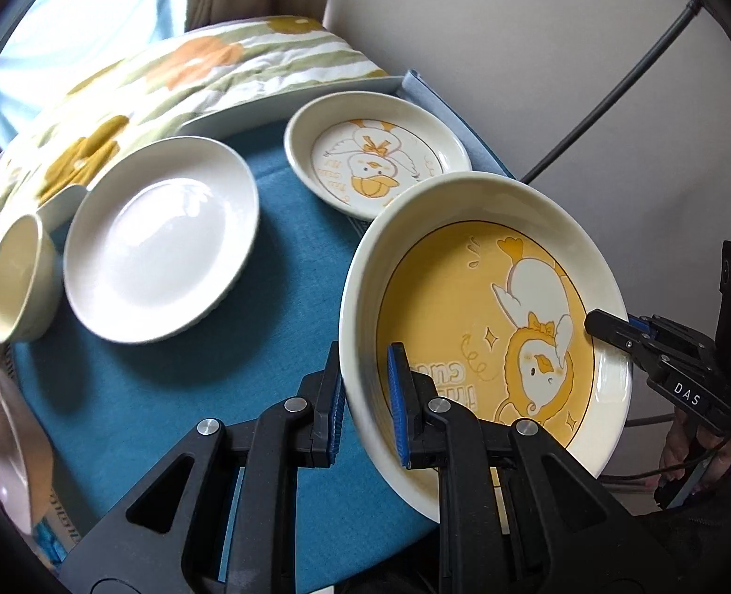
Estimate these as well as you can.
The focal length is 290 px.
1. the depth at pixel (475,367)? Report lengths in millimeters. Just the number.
142
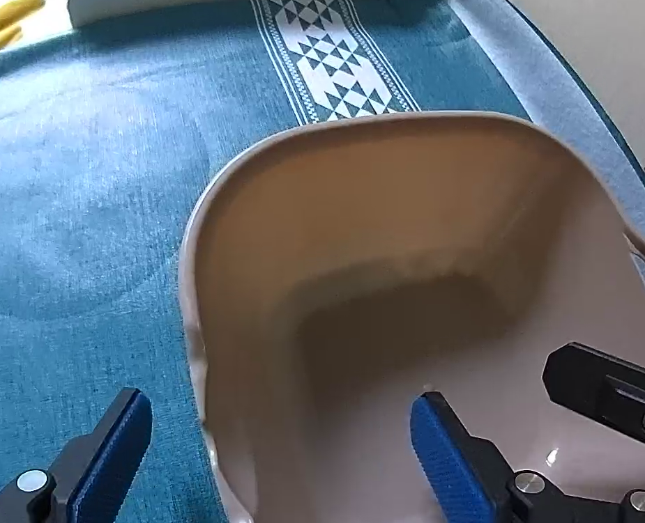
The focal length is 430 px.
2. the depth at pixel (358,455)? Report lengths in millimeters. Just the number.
134
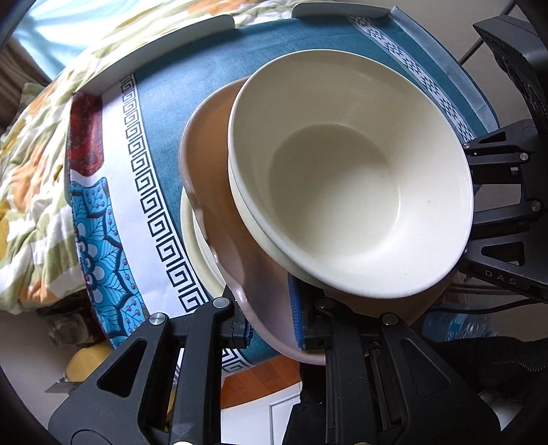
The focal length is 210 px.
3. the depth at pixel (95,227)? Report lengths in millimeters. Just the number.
165
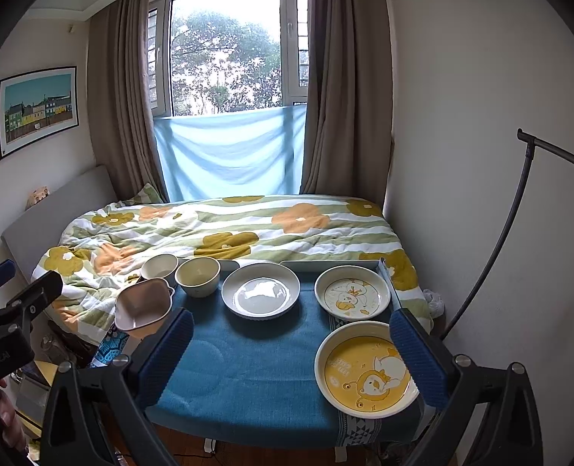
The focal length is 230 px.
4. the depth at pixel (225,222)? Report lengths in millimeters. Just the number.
1221
